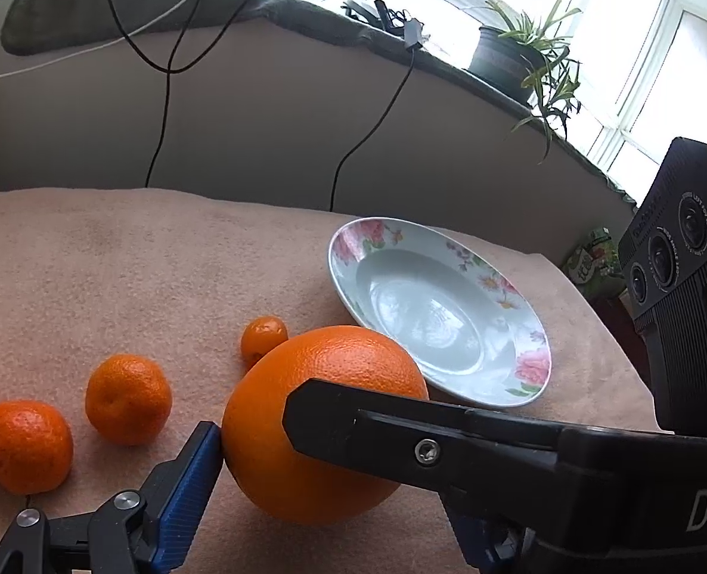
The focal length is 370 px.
- How far apart are the spot at 395,374 and the spot at 113,194 in real space, point to point? Report lengths in cm.
- 26.6 centimeters.
- Tell me which of the spot at 360,143 and the spot at 591,253 sits nearer to the lens.
- The spot at 360,143.
- ok so the spot at 113,194 and the spot at 427,439, which one is further away from the camera in this shot
- The spot at 113,194.
- Which lies at the greater depth: the spot at 124,529 or the spot at 395,374?
- The spot at 395,374.
- Let me check the distance from the spot at 360,143 to the spot at 352,269. Report lengths in cm.
- 27.9 centimeters.
- What is the distance between the camera and the spot at 352,269? Report lengths in cm.
- 24.7 centimeters.
- distance the spot at 124,529 and the spot at 591,253
Report lengths in cm.
- 99.7 centimeters.
